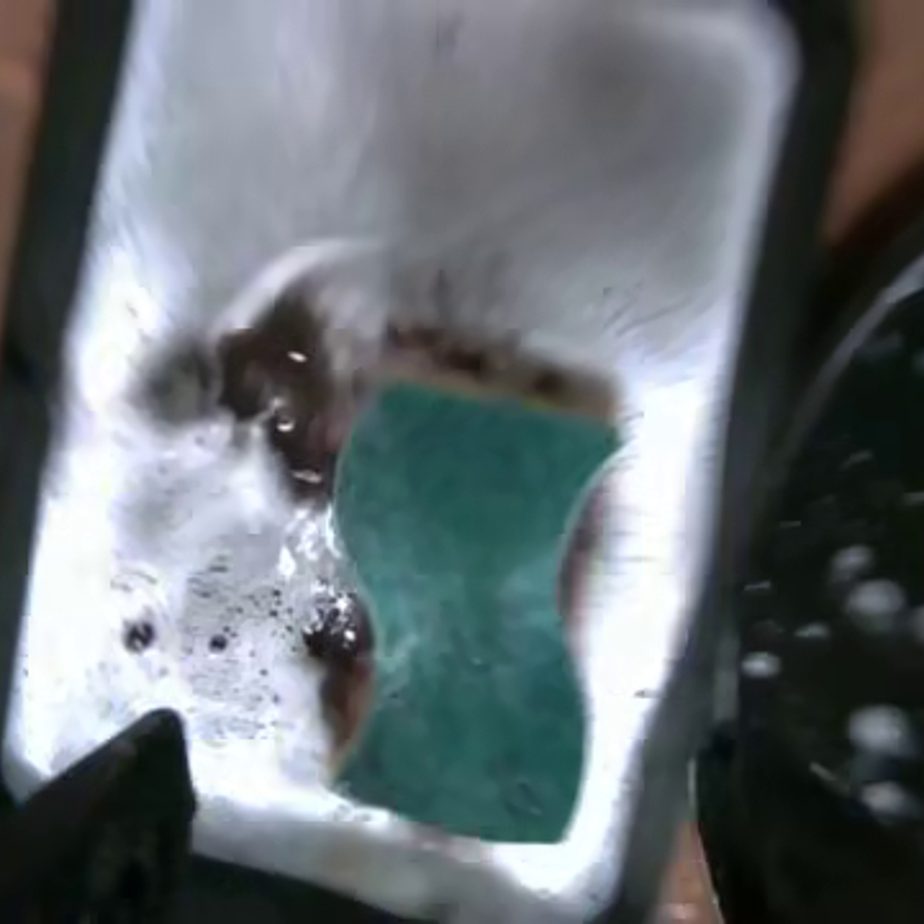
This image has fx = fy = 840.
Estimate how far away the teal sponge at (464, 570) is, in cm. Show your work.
Actual span ≈ 11.7 cm
Opposite edges: (437, 824), (484, 398)
Span in pixels = √((484 - 437)² + (824 - 398)²) = 429 px
Distance from the camera = focal length × actual span / span in pixels = 840 × 11.7 / 429 = 22.9 cm
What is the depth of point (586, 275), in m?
0.226
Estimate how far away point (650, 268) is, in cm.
22.6
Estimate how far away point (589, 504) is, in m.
0.226
